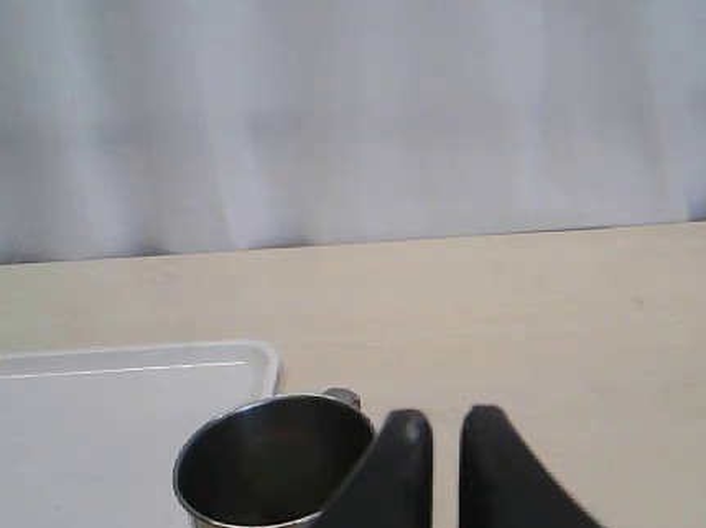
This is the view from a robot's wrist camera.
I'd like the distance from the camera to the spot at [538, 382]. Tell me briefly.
About 52.1 cm.

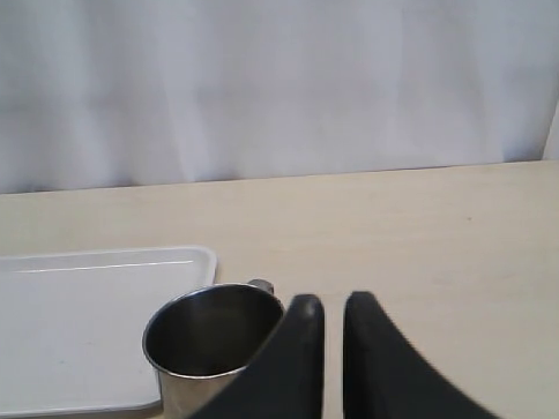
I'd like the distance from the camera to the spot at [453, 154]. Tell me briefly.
About 73.4 cm.

